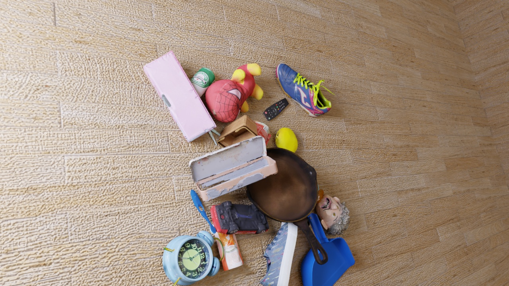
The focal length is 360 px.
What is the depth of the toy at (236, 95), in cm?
106.4
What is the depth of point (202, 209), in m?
0.925
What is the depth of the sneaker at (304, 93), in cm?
127.5
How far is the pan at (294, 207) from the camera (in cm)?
103.9
